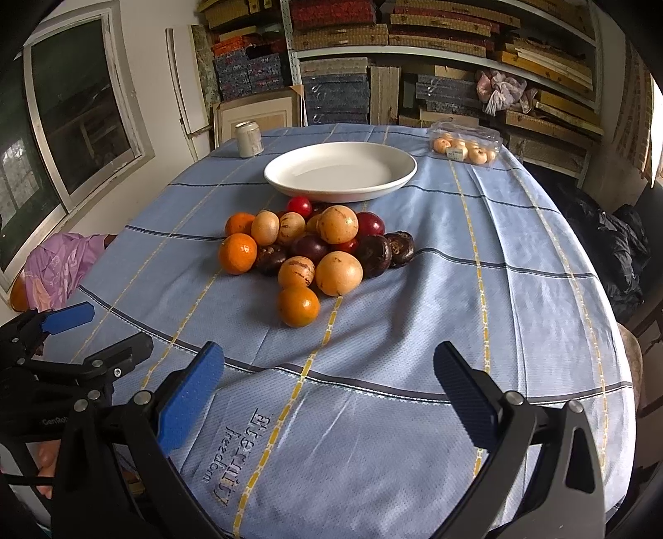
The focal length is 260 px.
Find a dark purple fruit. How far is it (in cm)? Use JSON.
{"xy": [373, 249], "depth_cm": 25.5}
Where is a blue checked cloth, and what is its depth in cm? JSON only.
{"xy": [330, 431], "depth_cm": 16.4}
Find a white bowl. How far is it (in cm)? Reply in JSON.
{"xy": [337, 173], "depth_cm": 43.8}
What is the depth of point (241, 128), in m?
0.525
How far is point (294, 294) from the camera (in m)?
0.222
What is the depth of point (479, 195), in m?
0.364
